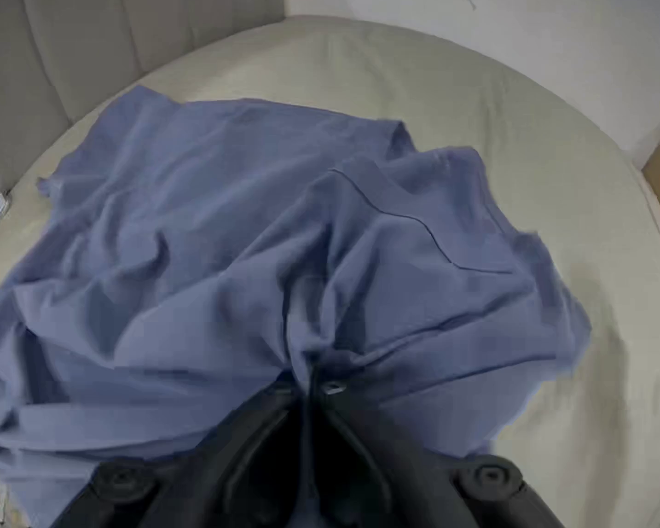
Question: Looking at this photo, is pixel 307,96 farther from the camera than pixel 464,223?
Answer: yes

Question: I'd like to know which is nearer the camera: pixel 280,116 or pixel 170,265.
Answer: pixel 170,265

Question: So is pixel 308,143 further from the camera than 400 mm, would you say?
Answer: no

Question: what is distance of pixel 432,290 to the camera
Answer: approx. 112 mm

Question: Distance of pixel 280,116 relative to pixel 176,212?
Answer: approx. 121 mm

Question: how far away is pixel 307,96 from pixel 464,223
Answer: approx. 204 mm

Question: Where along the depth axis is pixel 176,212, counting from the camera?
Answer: approx. 140 mm

